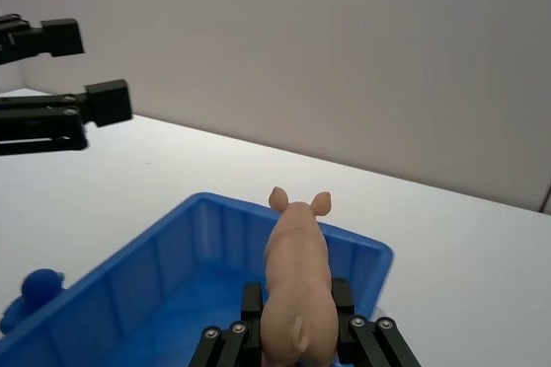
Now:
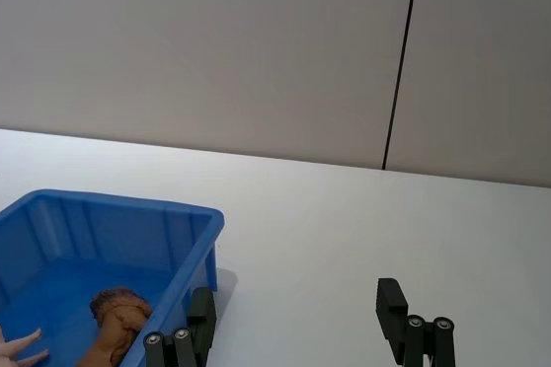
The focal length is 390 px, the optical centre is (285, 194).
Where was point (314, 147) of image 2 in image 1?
[465, 177]
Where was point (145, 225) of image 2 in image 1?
hidden
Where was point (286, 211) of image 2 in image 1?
[435, 247]
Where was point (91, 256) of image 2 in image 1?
[238, 264]
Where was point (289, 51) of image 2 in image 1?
[459, 71]
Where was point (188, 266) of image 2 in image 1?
[362, 309]
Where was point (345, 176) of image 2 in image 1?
[500, 215]
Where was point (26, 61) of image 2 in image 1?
[185, 58]
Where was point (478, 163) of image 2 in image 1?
out of view
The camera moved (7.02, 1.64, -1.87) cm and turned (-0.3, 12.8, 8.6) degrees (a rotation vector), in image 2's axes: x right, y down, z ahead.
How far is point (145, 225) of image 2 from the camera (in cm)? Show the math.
In image 1: hidden, so can't triangulate
Depth by eye: about 33.4 cm
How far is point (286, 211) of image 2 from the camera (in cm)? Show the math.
In image 1: (435, 247)
Lens distortion: small
Corrected for the turn = (435, 247) rotated by (0.3, -12.8, -8.6) degrees = (347, 227)
Disparity in x = 347 - 286 = 61 px
Pixels from centre = 347 - 285 = 62 px
Depth = (focal length * move right - pixels from centre * move ahead) / disparity = (390 * 7.02 - 62 * (-1.87)) / 61 = (2737.8 - (-115.94)) / 61 = 2853.74 / 61 = 46.8 cm
